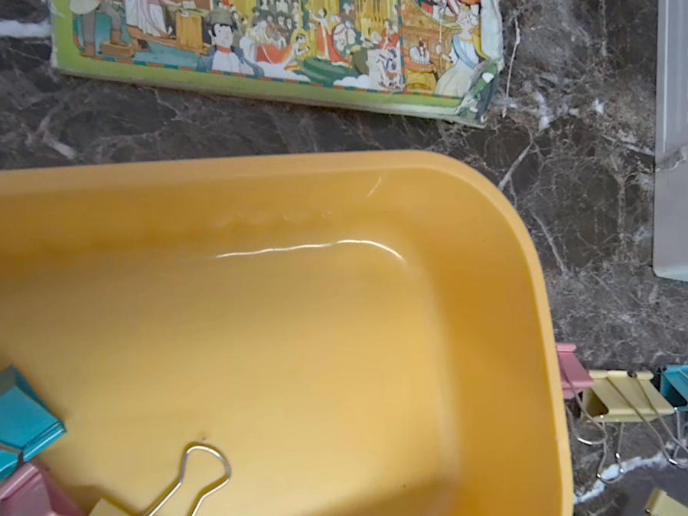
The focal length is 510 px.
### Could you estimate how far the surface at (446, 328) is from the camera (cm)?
22.8 centimeters

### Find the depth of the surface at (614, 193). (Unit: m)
0.291 meters

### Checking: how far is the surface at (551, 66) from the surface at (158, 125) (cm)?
20.5 centimeters

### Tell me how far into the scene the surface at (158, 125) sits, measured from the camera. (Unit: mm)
211 millimeters

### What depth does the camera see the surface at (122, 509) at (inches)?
7.2 inches

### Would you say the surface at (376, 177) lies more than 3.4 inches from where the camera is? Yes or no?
yes

